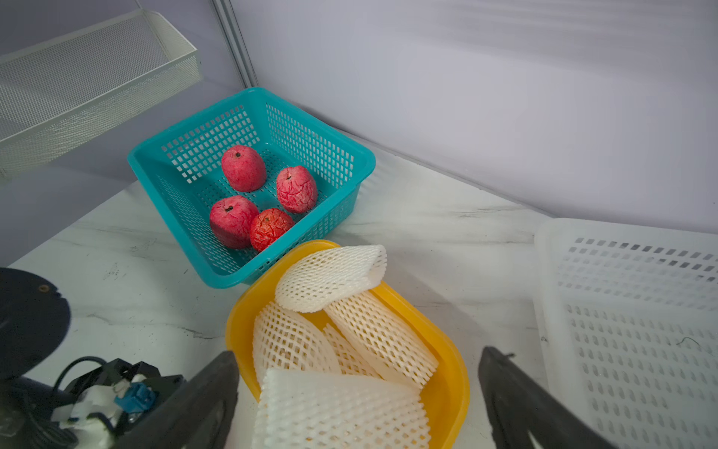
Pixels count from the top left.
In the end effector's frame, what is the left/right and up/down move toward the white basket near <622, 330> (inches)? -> right 12.6 inches, down 6.2 inches
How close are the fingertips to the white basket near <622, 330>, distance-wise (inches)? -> 15.3 inches
